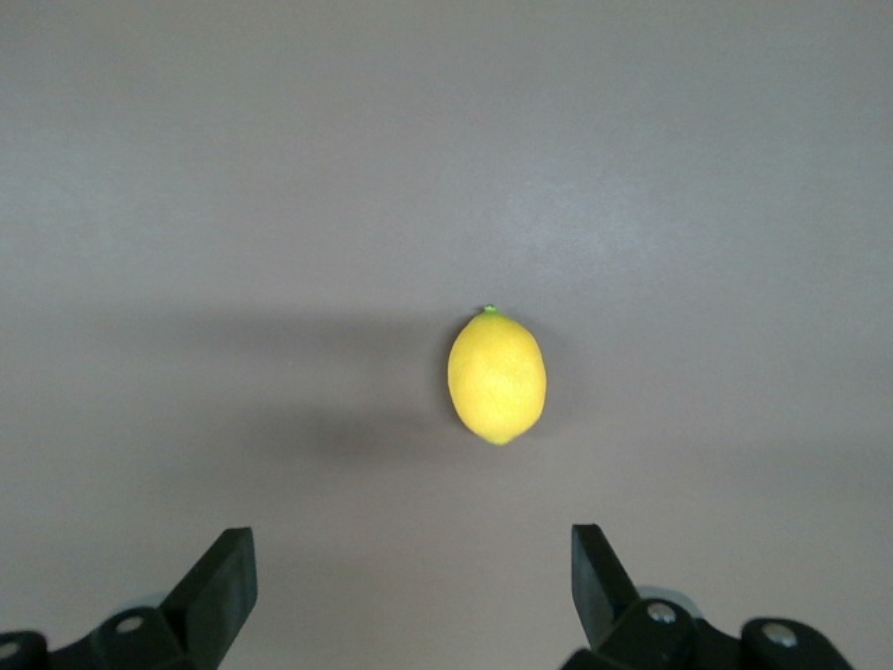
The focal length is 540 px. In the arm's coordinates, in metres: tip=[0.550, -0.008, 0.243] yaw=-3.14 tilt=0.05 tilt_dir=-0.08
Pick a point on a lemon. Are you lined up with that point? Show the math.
Lemon: at (494, 369)
Where the gripper would land: (449, 381)
Offset right in the picture ≈ 0.032 m
Offset up in the picture ≈ 0.020 m
Picture right, in the arm's axes = (cos(yaw), sin(yaw)) = (cos(-3.14), sin(-3.14)) = (-1.000, -0.002)
Picture up, in the arm's axes = (-sin(yaw), cos(yaw)) = (0.002, -1.000)
Move = offset right * picture right + offset up * picture up = 0.032 * (-1.000, -0.002) + 0.020 * (0.002, -1.000) = (-0.032, -0.020) m
Target = tip + move = (0.550, -0.008) + (-0.032, -0.020) = (0.518, -0.028) m
Distance to move = sqrt((-0.032)^2 + (-0.020)^2) = 0.038 m
Lined up (within 0.02 m)? 0.038 >= 0.02, so no
